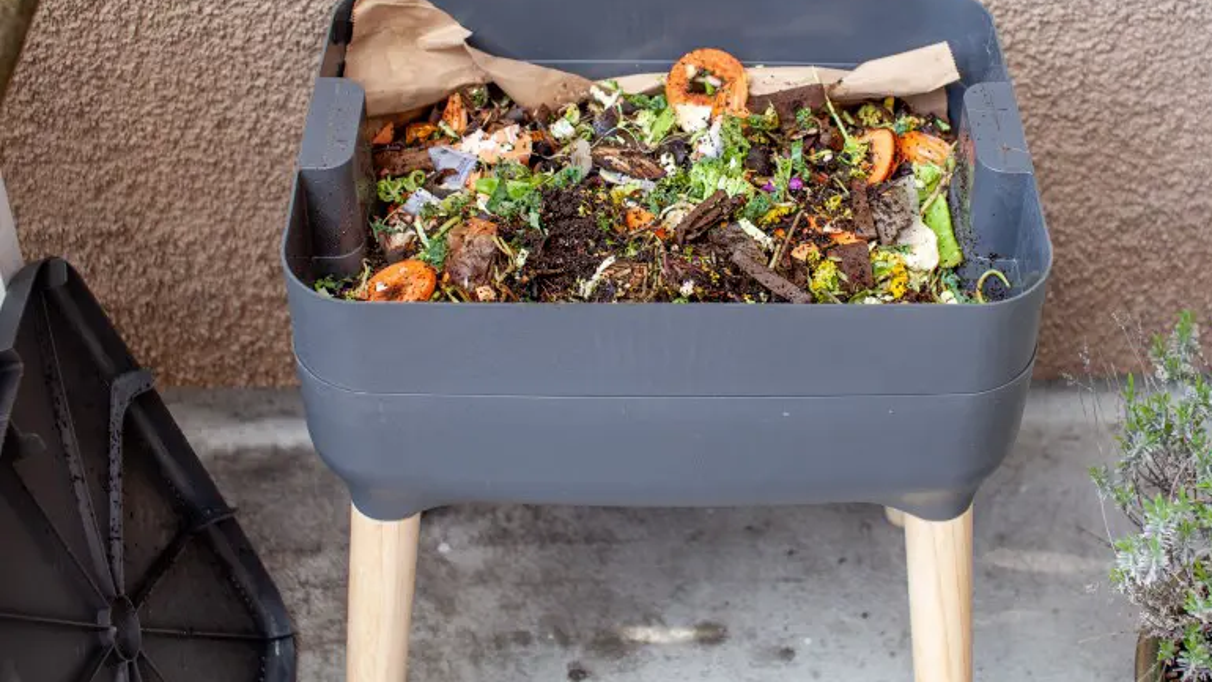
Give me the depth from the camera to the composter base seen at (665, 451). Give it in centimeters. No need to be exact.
156
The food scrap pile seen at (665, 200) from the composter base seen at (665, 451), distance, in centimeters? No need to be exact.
24
